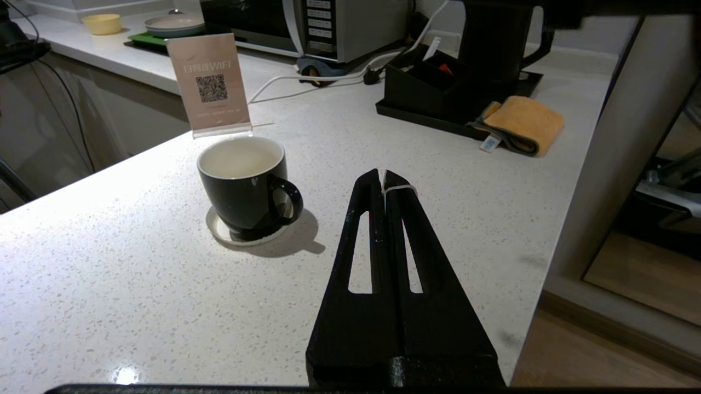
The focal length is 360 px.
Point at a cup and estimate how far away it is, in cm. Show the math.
Pixel: (242, 166)
Opposite edges: (232, 138), (269, 235)
Apparent span = sqrt((269 - 232)^2 + (235 - 138)^2) = 104 px
Actual span: about 11.9 cm
Distance = focal length * actual span / apparent span = 360 * 11.9 / 104 = 41.2 cm
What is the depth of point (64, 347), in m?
0.309
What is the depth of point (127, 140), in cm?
125.9
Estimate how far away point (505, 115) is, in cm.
59.4
